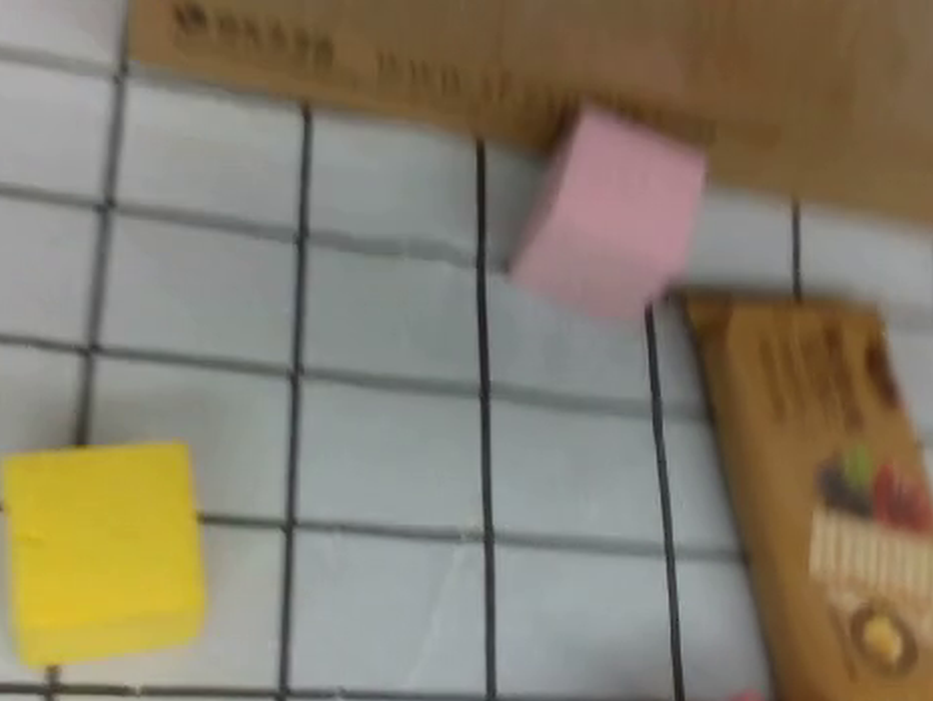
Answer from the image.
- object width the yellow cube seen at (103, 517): 3.6 cm
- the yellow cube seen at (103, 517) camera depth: 24.7 cm
